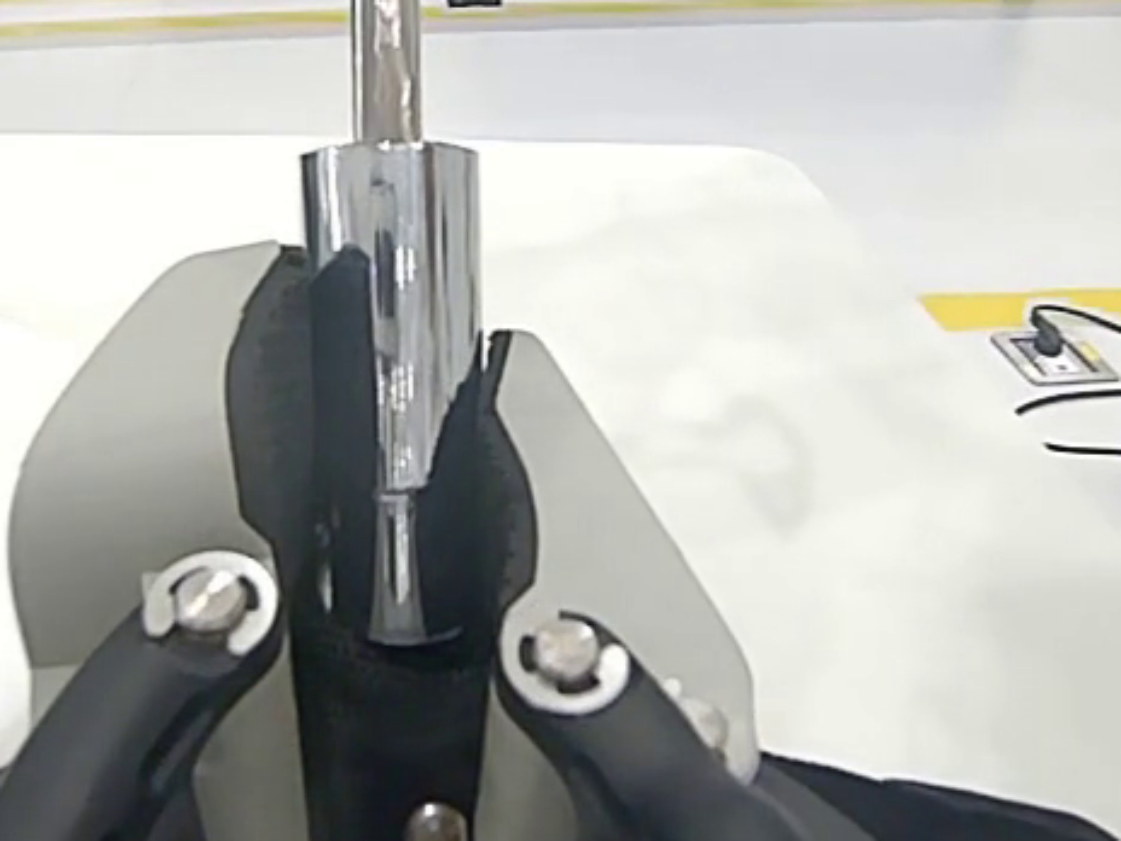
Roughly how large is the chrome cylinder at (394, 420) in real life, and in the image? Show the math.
True span ≈ 5.0 cm
Edge pixels: (390, 143), (398, 643)
Span in pixels = √((398 − 390)² + (643 − 143)²) = 500 px
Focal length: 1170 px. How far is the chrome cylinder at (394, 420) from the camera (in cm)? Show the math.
Depth = focal length × true span / span in pixels = 1170 × 5.0 / 500 = 11.7 cm
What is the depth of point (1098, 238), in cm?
180.1
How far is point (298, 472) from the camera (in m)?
0.116
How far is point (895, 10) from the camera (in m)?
2.802
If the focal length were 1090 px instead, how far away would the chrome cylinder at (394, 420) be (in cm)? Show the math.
Depth = focal length × true span / span in pixels = 1090 × 5.0 / 500 = 10.9 cm
